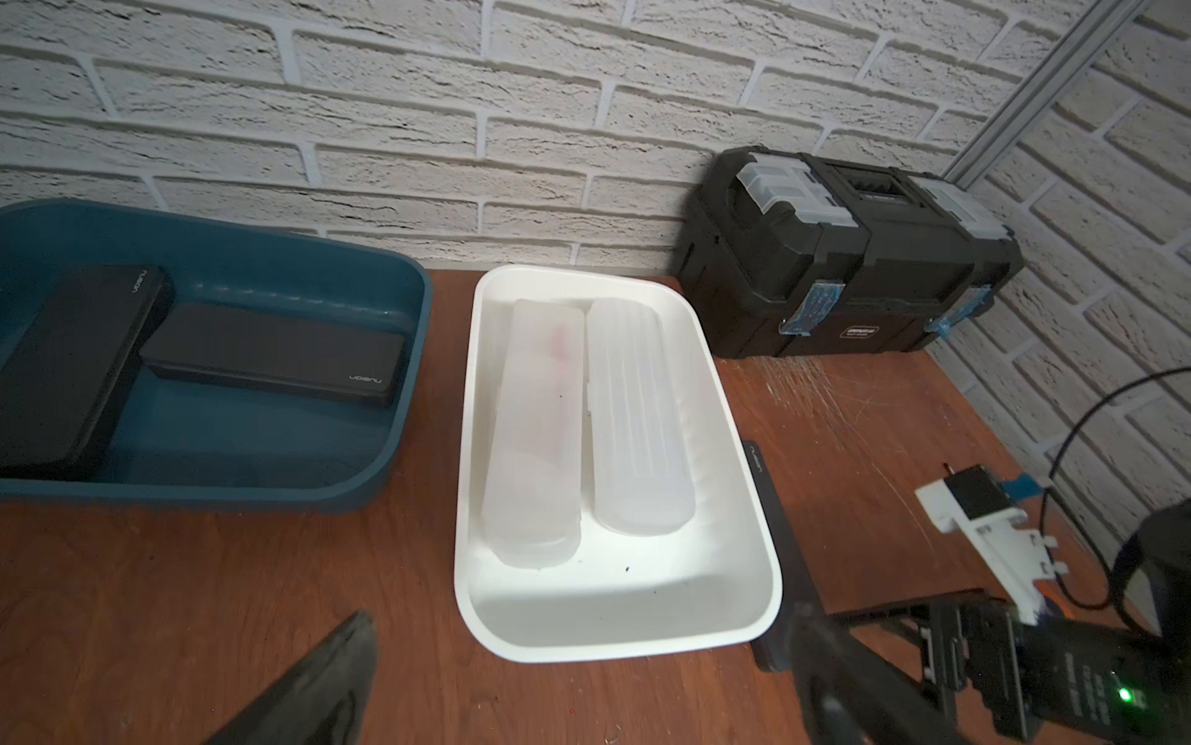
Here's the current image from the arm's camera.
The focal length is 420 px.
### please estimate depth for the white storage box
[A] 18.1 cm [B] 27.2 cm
B

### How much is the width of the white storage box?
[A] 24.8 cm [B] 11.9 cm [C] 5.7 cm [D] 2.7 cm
A

